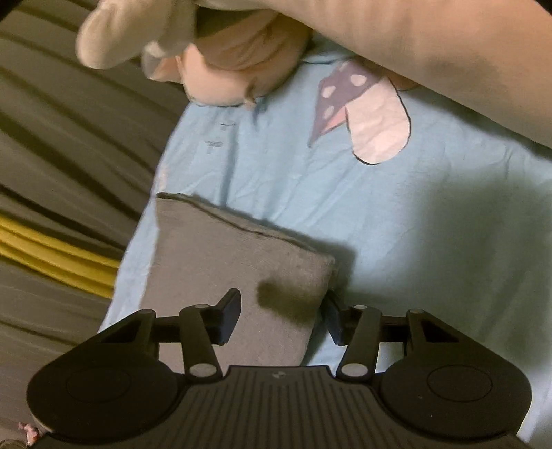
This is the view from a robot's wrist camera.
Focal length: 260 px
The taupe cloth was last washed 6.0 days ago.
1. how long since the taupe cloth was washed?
6.0 days
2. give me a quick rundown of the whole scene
A black two-finger gripper is at the bottom of the view, in front of a taupe cloth on pale blue printed fabric. Peach and cream plush-looking shapes come in along the top. The left background is blurry and brown with a yellow band.
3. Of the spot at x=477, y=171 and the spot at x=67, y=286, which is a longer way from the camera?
The spot at x=67, y=286
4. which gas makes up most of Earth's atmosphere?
Nitrogen
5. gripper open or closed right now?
Open
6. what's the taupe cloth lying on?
The taupe cloth is lying on a light blue printed sheet.
